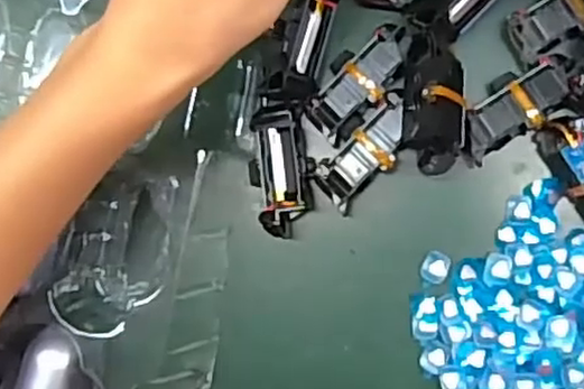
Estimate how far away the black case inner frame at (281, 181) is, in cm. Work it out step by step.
Edge pixels: (270, 107), (290, 237)
Real span ~ 5.5 cm
Span in pixels = sqrt((290 - 270)**2 + (237 - 107)**2) = 132 px
Focal length ~ 760 px
Distance from the camera = focal length * real span / span in pixels = 760 * 5.5 / 132 = 31.7 cm
